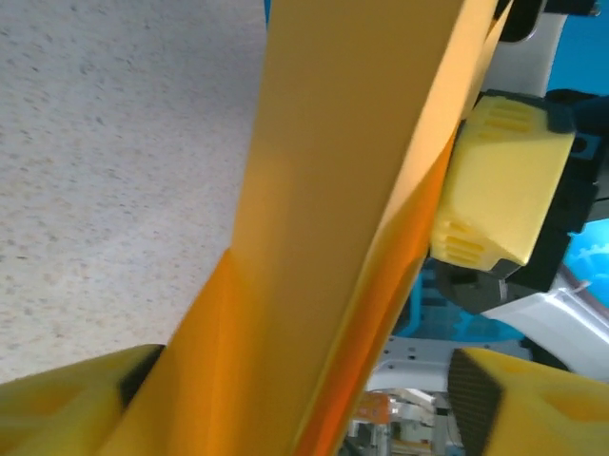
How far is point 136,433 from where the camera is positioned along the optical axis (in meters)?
0.073

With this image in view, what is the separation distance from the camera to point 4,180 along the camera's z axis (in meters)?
0.191

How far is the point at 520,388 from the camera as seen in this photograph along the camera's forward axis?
0.223ft

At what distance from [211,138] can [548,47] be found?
331 mm

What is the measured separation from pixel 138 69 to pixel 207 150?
12.0cm

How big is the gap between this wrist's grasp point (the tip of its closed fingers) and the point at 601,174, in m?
0.135

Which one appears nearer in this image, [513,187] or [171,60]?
[513,187]

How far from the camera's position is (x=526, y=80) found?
0.151 m

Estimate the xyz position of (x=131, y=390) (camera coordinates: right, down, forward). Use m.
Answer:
(-0.035, 0.033, 0.074)

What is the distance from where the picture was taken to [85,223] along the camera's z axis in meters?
0.241

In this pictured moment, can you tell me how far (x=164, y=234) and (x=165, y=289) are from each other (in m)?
0.049

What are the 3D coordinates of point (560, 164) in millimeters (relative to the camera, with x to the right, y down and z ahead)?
(62, -15, 88)

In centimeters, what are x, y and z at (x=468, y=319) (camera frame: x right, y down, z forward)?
(31.7, 17.8, 71.2)

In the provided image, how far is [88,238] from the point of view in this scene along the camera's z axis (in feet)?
0.801

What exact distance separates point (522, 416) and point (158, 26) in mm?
362

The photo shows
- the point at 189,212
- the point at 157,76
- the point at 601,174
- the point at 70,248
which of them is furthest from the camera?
the point at 189,212

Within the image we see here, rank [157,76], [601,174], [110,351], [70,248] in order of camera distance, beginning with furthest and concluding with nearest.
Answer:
[157,76]
[110,351]
[70,248]
[601,174]

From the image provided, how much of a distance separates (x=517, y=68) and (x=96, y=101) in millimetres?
250

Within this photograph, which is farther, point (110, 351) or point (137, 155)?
point (137, 155)

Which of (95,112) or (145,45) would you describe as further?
(145,45)

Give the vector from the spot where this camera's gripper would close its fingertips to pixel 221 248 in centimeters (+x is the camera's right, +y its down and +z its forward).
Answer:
(-9.8, -1.0, 33.7)

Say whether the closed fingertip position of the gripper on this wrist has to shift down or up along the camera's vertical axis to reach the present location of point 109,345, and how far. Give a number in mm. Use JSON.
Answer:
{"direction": "down", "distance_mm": 50}

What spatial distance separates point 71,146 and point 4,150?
0.140 feet

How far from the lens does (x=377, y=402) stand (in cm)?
82.8

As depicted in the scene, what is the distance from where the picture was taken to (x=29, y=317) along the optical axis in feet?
0.671

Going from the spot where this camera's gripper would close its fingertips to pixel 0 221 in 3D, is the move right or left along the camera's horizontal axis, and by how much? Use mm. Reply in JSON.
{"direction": "left", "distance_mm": 159}

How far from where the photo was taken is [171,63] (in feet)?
1.093
